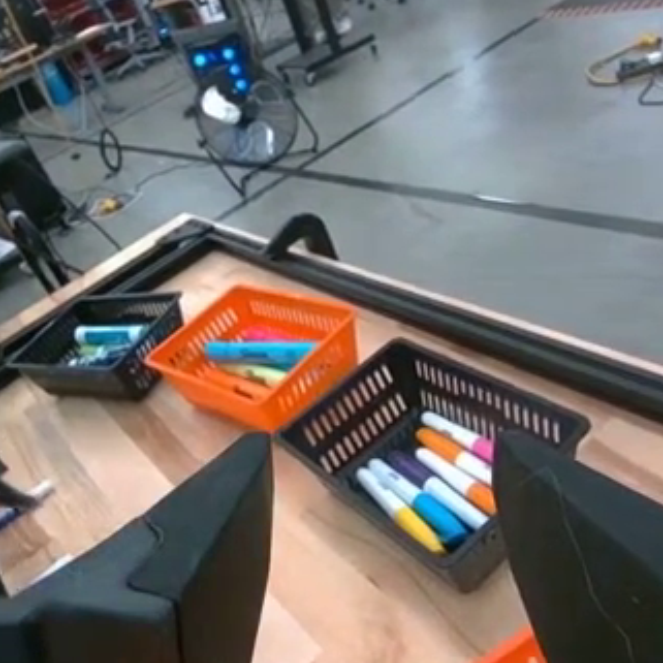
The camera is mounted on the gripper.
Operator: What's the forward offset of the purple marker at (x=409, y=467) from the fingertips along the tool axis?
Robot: 26.7 centimetres
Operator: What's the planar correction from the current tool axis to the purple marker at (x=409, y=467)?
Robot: right by 4.6 centimetres / down by 16.7 centimetres
